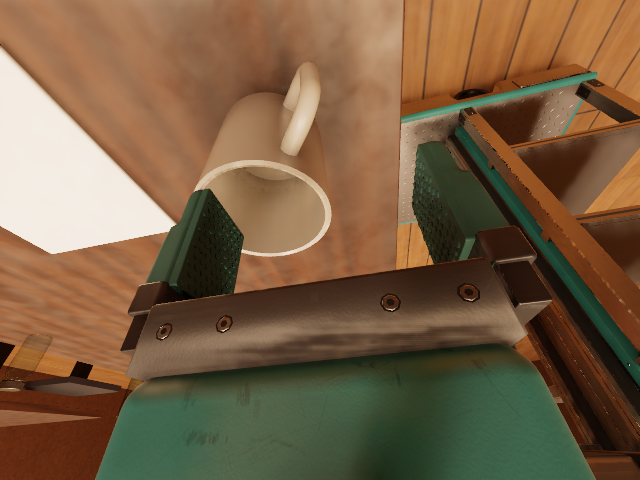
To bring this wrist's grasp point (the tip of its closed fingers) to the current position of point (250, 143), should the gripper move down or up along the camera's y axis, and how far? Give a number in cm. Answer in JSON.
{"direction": "up", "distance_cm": 3.3}

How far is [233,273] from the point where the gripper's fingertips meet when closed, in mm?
57

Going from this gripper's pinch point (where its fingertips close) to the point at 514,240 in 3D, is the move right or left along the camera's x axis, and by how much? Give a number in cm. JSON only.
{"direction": "right", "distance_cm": 5.5}

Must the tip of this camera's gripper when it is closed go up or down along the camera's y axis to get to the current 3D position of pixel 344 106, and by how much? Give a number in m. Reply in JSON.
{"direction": "up", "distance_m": 0.086}

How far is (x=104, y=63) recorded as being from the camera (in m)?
0.176

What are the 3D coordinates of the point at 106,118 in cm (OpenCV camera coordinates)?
(-17.0, -9.7, 20.4)

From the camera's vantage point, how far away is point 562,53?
85.2 centimetres

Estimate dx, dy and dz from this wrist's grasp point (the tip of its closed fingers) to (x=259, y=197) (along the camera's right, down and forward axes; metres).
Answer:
(-0.053, -0.017, 0.104)

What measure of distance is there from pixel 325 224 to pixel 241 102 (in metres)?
0.110

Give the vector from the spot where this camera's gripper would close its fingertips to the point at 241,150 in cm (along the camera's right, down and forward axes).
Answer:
(-4.2, -2.8, 1.2)

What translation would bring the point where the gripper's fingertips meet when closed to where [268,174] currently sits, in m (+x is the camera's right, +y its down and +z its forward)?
(-0.048, -0.041, 0.117)

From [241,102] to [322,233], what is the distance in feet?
0.371

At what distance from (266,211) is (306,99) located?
0.377 feet

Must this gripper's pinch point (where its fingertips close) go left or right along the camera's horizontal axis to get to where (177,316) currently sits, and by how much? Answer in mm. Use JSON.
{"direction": "left", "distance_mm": 39}

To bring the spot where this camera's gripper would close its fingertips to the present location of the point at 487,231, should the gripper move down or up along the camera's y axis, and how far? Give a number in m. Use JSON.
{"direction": "down", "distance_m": 0.019}

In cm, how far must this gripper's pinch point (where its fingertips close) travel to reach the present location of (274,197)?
11.7

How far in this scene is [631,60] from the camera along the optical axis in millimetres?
879

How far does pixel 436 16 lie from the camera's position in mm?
760

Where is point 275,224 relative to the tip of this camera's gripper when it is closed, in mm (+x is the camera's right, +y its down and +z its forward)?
(-36, 8, 89)

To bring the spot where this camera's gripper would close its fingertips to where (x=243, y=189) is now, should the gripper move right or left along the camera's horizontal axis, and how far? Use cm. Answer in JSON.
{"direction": "left", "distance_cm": 6.6}
